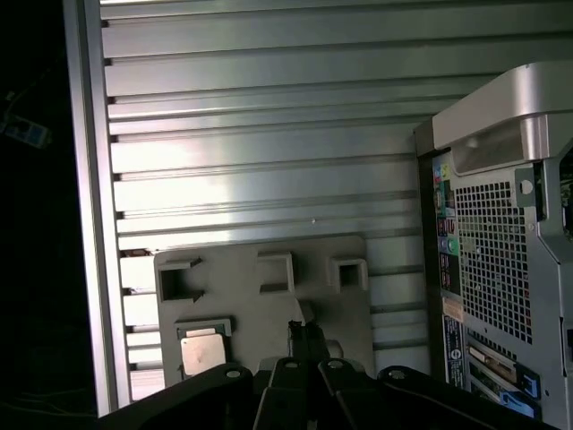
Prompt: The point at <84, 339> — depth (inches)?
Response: 47.0 inches.

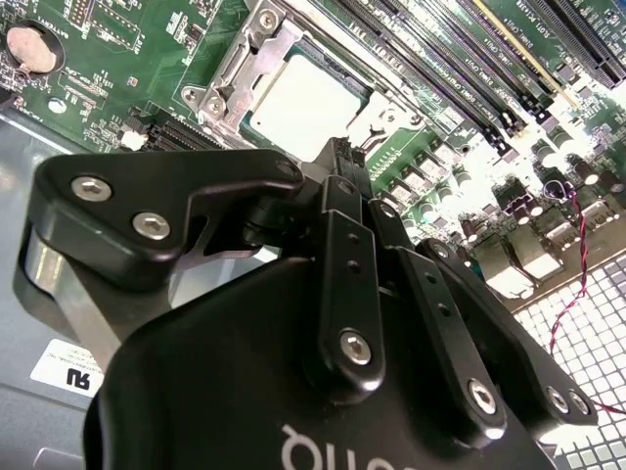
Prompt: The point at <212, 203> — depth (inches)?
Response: 3.8 inches.

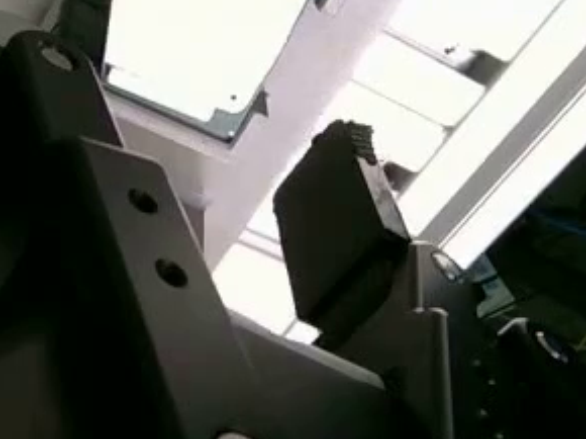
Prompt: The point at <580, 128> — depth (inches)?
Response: 9.5 inches.

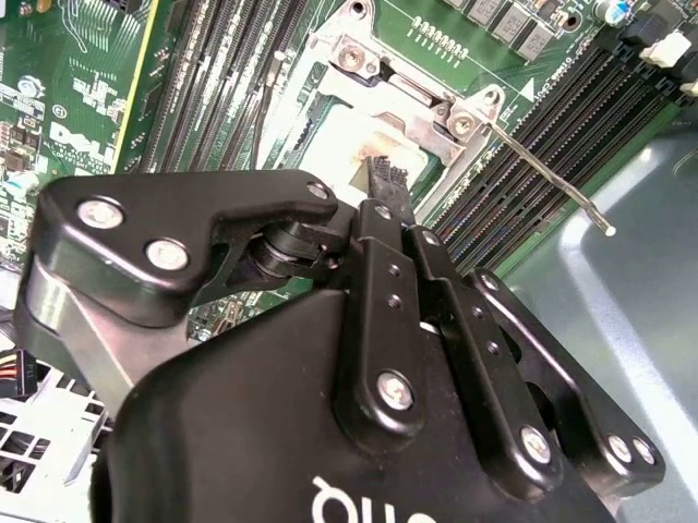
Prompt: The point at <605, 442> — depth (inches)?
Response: 3.4 inches.

